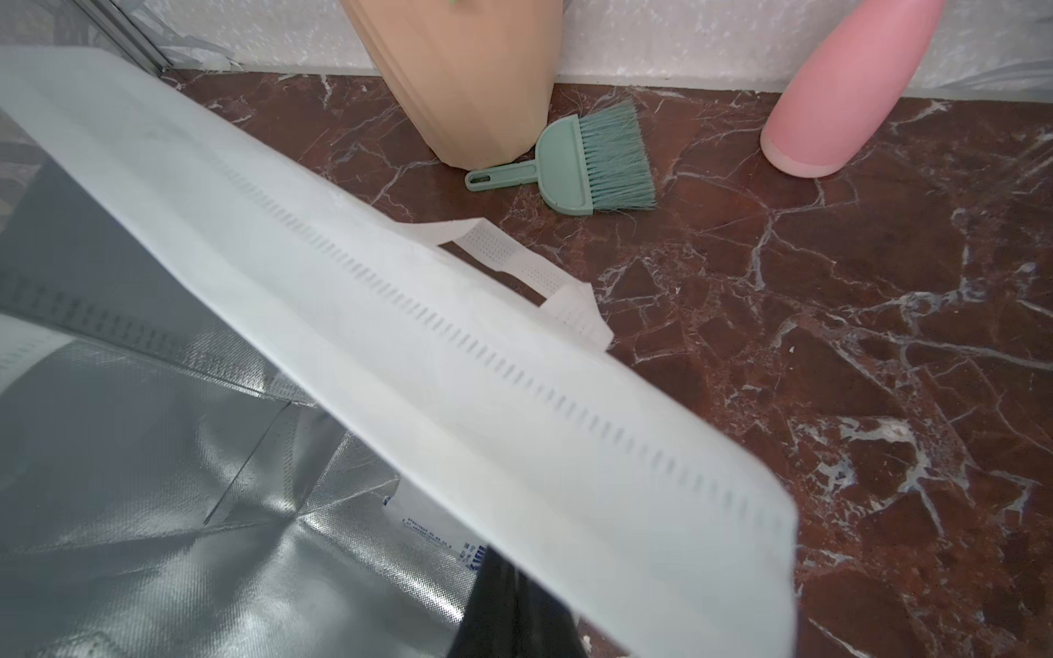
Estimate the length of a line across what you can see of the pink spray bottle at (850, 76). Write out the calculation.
True size ≈ 7.5 cm
Edges: (814, 51), (893, 106)
Size in pixels = √((893 - 814)² + (106 - 51)²) = 96 px
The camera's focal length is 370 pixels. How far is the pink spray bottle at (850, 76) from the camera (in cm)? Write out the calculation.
Distance = focal length × true size / size in pixels = 370 × 7.5 / 96 = 28.9 cm
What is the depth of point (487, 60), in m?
0.291
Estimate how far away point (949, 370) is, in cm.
29.7
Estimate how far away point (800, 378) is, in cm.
30.9
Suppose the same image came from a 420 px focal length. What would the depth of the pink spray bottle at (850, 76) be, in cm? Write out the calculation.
Distance = focal length × true size / size in pixels = 420 × 7.5 / 96 = 32.8 cm
